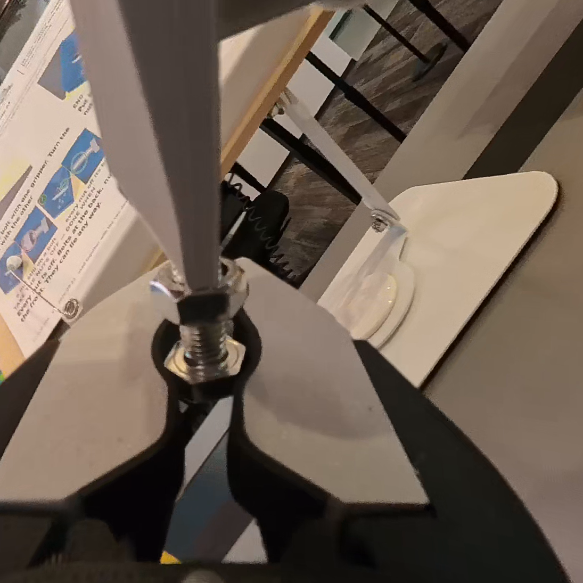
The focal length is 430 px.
Operator: Tell me the distance from the viewpoint to the nut near (218,279). Answer in a sentence.
Robot: The camera is 3.0 inches from the nut near (218,279).
Operator: Give me the range from the camera to the bolt near (205,337). Answer in a sentence.
Robot: It's about 3.2 inches away.
Operator: How far back from the lens is the point at (435,222)? Tell me briefly.
Robot: Somewhere near 12.9 inches.
Operator: Identify whichever of the point at (62,198) and the point at (433,76) lies farther from the camera. Answer in a sentence.
Robot: The point at (433,76) is deeper.
Operator: In this image, which is closer: the point at (260,453) or the point at (72,318)? Answer in a sentence.
Robot: The point at (260,453) is closest.
